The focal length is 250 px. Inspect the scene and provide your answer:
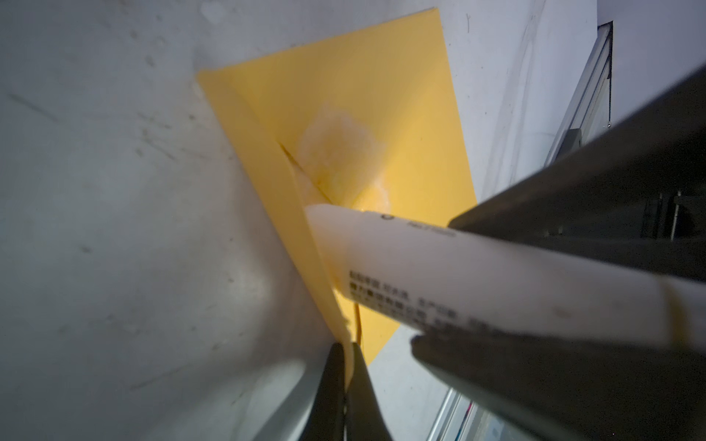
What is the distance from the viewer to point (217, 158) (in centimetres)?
6.4

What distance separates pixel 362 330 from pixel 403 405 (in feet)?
0.204

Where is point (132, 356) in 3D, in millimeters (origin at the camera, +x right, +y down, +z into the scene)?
(-51, 31, 59)

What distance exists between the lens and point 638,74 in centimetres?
37.8

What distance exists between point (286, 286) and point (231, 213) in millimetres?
29

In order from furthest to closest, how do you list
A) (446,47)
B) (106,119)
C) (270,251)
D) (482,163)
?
1. (482,163)
2. (446,47)
3. (270,251)
4. (106,119)

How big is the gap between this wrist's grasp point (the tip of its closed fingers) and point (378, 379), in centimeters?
3.4

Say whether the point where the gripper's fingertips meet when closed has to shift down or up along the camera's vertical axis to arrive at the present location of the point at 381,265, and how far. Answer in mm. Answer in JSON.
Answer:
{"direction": "up", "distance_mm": 40}

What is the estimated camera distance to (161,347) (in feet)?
0.204

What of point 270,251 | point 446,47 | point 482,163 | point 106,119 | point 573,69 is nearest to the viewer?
point 106,119

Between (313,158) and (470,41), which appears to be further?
(470,41)

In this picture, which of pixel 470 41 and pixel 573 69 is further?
pixel 573 69

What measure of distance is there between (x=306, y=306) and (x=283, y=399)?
0.101ft

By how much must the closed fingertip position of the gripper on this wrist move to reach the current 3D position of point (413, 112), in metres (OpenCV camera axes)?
(0.029, -0.094, 0.014)

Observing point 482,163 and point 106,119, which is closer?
point 106,119

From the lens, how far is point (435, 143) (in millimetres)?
122

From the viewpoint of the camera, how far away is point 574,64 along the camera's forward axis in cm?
27.0

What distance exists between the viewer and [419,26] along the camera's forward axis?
0.106 metres

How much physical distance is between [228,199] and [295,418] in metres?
0.078

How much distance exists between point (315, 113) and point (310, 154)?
0.013 metres

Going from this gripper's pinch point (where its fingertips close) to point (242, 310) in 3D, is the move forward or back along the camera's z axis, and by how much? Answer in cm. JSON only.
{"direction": "back", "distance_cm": 2.1}

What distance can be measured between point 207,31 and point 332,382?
0.309ft

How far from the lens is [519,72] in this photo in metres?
0.179

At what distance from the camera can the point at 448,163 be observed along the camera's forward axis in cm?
13.1

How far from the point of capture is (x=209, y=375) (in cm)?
7.0

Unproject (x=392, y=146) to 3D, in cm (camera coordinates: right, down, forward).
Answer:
(1.9, -2.8, 10.3)

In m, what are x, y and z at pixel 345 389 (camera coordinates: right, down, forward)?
(0.000, 0.048, 0.074)
